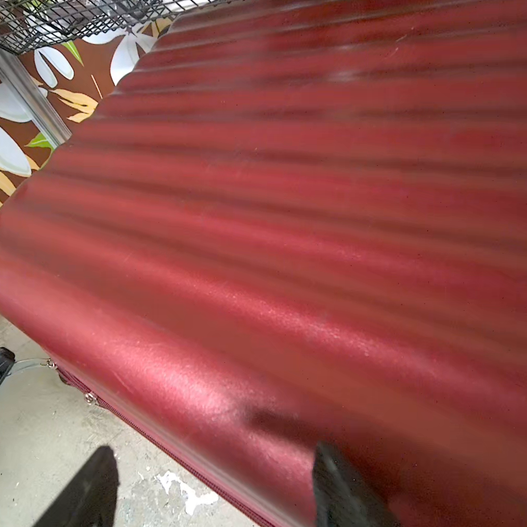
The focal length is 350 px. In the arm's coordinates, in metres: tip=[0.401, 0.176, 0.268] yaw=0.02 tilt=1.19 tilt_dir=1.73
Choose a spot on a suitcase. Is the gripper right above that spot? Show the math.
Suitcase: at (368, 231)
Where the gripper would land: (243, 484)
Offset right in the image ≈ 0.056 m
Offset up in the image ≈ 0.066 m
Image right, in the arm's axes = (cos(yaw), sin(yaw)) = (cos(0.02), sin(0.02)) = (1.000, 0.020)
Image up, in the arm's axes = (-sin(yaw), cos(yaw)) = (-0.020, 1.000)
Move = offset right × image right + offset up × image up = 0.056 × (1.000, 0.020) + 0.066 × (-0.020, 1.000) = (0.055, 0.067) m
New position = tip + move = (0.401, 0.176) + (0.055, 0.067) = (0.456, 0.243) m
Distance to move = √(0.055² + 0.067²) = 0.087 m
Lined up (within 0.02 m)? 0.087 ≥ 0.02, so no
